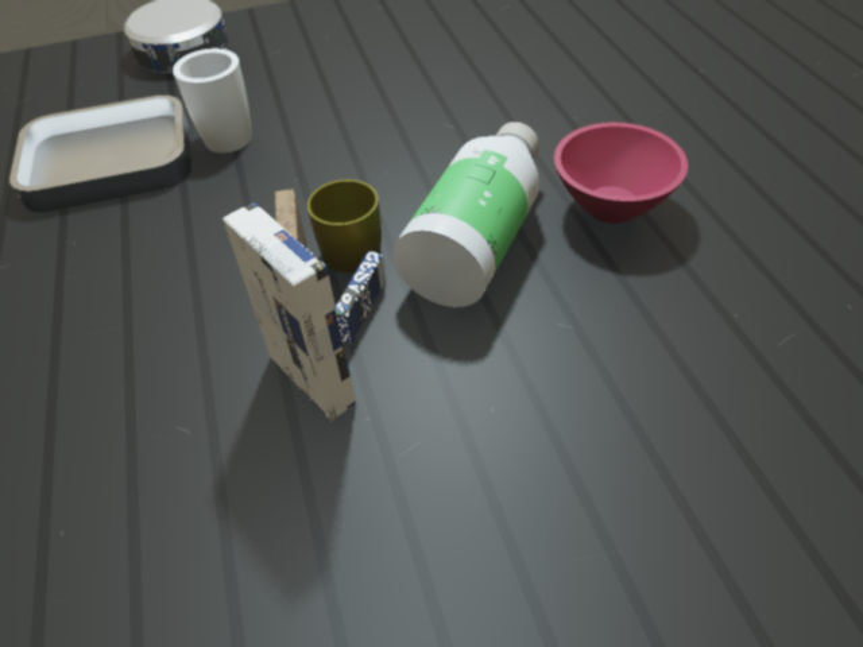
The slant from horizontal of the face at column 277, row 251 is 0 degrees.
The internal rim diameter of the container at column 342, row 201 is 0.040 m.
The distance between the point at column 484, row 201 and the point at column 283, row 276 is 0.149 m.
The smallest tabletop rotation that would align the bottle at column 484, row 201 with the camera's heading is 27 degrees.
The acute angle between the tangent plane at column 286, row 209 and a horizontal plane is 1 degree.
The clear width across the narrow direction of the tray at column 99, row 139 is 0.089 m.
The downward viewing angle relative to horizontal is 48 degrees.
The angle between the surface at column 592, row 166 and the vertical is 36 degrees.
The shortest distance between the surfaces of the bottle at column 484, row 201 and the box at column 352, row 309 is 0.010 m.
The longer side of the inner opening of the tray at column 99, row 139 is 0.113 m.
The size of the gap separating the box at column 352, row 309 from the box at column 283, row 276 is 0.018 m.
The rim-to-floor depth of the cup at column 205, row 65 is 0.054 m.
